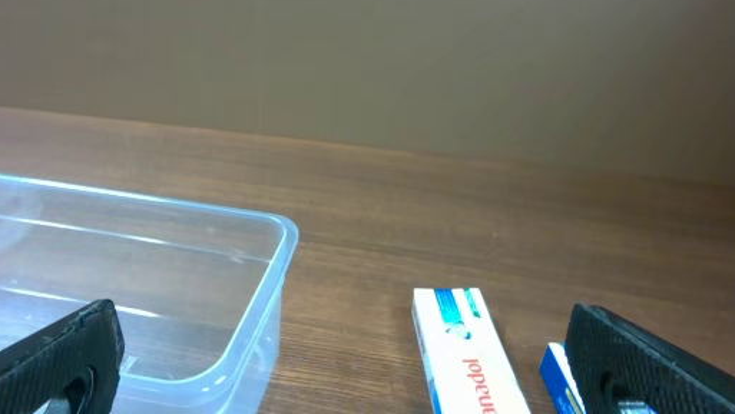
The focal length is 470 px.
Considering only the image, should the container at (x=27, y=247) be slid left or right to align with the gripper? right
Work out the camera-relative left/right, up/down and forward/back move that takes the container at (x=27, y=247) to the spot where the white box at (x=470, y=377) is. right: 304 millimeters, down: 71 millimeters, back: 43 millimeters
